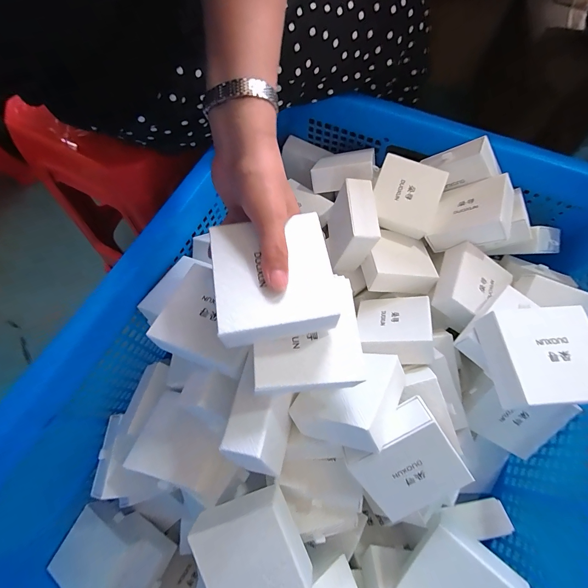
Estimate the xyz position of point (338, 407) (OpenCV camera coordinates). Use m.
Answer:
(0.042, 0.107, 0.293)

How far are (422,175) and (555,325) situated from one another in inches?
9.76

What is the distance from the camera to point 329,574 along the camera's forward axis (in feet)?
1.032

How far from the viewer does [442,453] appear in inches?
11.18

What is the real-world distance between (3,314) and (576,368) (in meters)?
1.243

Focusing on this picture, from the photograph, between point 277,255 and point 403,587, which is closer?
point 277,255

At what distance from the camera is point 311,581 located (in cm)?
30.0

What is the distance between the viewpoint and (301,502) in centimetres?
34.3

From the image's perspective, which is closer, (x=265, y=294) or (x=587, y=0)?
(x=265, y=294)

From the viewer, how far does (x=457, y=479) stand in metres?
0.298

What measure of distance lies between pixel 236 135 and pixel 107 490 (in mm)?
414

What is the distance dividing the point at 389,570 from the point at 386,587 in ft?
0.060

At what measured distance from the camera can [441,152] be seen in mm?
450

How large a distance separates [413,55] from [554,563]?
65.2 cm

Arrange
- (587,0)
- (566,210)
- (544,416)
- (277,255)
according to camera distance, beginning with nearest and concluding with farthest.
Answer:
(277,255) → (544,416) → (566,210) → (587,0)

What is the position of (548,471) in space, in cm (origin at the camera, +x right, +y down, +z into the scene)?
(29.4, 20.6, 35.7)

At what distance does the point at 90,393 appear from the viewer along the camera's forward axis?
1.194 feet

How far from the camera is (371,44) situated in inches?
16.39

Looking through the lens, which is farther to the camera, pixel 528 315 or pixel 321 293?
pixel 528 315

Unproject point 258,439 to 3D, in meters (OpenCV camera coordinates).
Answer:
(-0.029, 0.116, 0.247)

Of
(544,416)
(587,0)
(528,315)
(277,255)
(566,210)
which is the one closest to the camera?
(277,255)

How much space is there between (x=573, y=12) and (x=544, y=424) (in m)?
1.462

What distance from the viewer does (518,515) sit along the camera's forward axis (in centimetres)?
37.6
